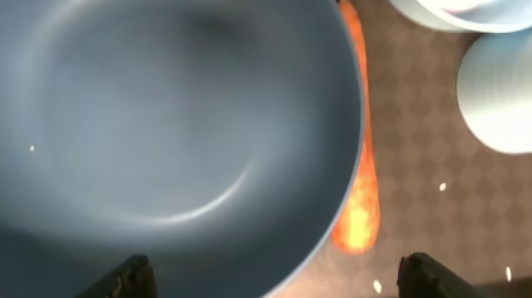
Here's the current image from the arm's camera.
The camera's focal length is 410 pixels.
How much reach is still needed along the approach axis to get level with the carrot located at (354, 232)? about 9.3 cm
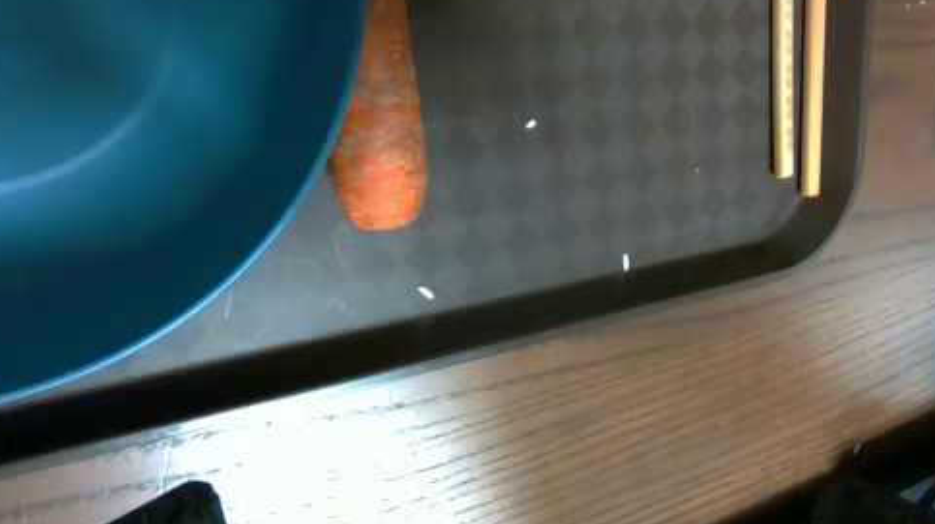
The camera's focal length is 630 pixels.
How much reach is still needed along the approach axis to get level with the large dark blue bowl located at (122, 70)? about 10.7 cm
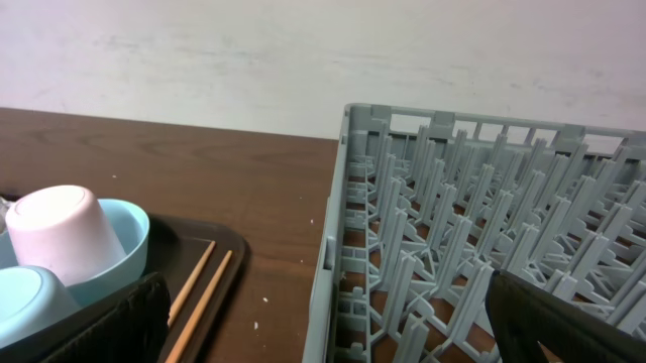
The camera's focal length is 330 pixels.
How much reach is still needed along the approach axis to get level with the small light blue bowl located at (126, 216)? about 20.0 cm
